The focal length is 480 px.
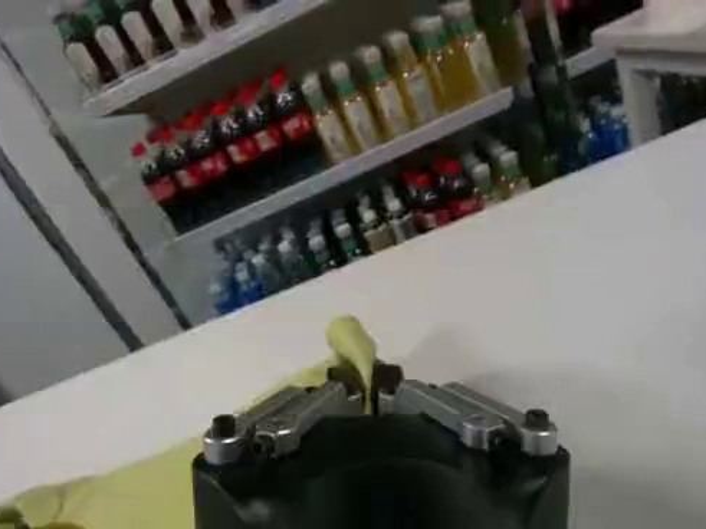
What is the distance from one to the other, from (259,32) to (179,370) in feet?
2.830

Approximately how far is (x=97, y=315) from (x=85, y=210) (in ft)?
1.454

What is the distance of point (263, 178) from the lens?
1.161 metres

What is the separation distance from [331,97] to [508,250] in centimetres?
86.6

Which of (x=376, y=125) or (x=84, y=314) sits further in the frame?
(x=84, y=314)

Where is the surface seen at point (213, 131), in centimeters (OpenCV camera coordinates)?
(-32.5, -30.9, 111.2)

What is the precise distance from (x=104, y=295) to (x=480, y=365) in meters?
1.940

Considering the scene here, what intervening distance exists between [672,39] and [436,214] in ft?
1.914

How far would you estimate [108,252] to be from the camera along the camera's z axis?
5.935 ft

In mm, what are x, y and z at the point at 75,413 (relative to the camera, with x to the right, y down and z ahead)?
(-248, 132, 419)

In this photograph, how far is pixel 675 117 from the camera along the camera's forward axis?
3.277 feet

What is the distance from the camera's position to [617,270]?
0.890 ft

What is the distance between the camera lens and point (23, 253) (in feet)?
5.936

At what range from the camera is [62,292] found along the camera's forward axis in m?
1.875

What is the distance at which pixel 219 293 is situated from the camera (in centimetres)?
124.5

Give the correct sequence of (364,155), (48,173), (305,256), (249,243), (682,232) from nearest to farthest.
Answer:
(682,232), (364,155), (305,256), (249,243), (48,173)

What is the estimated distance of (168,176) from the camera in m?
1.140

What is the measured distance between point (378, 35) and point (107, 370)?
116.9cm

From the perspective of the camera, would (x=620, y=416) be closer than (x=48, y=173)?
Yes

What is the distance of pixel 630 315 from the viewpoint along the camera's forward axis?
0.778 feet

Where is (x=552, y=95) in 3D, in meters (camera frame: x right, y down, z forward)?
(0.411, -0.347, 0.980)

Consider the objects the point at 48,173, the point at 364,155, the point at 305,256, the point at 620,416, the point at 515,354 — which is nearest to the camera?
the point at 620,416

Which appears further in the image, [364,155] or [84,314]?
[84,314]
